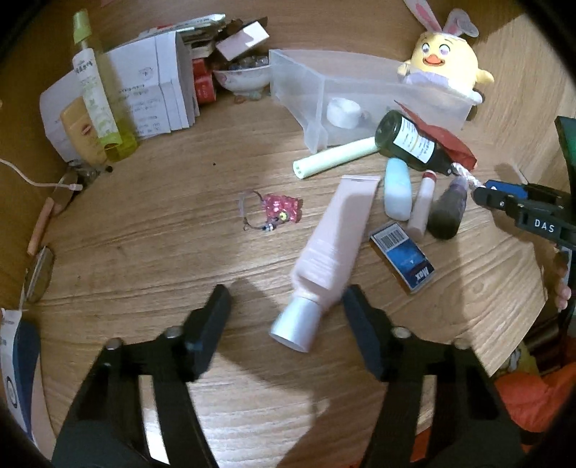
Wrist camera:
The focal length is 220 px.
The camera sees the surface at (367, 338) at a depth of 8 centimeters.
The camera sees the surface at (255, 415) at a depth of 9 centimeters.
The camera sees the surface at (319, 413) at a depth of 9 centimeters.
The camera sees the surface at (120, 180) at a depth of 19 centimeters.
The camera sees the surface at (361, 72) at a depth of 28 centimeters.
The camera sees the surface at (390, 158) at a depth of 19 centimeters.
